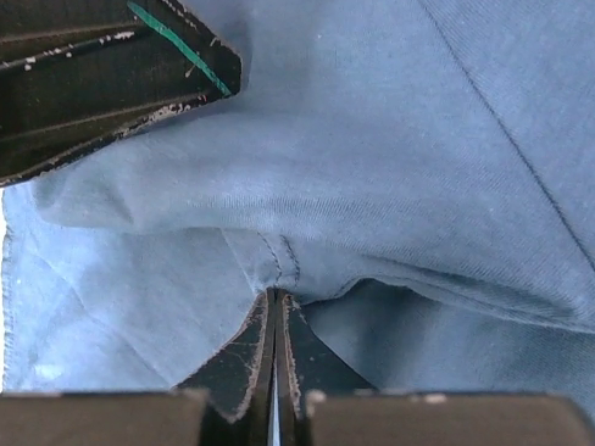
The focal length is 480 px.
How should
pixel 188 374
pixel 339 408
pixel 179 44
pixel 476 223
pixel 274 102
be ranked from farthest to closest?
1. pixel 188 374
2. pixel 274 102
3. pixel 179 44
4. pixel 476 223
5. pixel 339 408

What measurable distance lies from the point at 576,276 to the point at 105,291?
0.563 ft

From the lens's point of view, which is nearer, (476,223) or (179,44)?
(476,223)

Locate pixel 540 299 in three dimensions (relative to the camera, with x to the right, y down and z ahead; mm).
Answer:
(50, 16, 98)

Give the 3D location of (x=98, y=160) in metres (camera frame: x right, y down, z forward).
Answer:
(-0.066, -0.021, 0.157)

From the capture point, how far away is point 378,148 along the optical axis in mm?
117

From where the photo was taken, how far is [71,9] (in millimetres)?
101

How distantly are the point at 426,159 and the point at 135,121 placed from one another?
73mm

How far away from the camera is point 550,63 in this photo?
0.340 ft

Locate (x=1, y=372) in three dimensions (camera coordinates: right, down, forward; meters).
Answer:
(-0.164, 0.083, 0.255)

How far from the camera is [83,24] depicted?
10.4 cm

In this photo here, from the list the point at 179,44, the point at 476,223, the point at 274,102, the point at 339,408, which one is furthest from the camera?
the point at 274,102

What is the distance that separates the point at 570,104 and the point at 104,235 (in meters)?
0.169

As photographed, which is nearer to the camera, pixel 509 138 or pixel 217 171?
pixel 509 138

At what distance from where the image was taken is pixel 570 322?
0.097m

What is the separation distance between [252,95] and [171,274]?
0.243 feet

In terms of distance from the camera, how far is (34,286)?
223 mm

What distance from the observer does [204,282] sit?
0.171 meters

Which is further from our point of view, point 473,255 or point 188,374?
point 188,374

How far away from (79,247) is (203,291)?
70 mm

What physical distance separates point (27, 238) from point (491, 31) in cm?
21.3

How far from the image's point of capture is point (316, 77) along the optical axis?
140mm

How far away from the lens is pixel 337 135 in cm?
12.4
